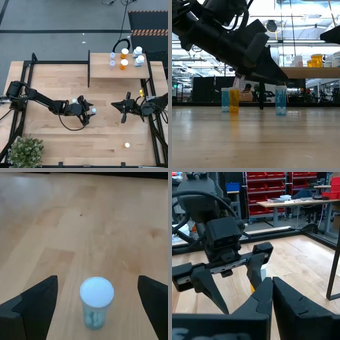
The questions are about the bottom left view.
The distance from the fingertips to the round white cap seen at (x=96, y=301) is 0.5 in.
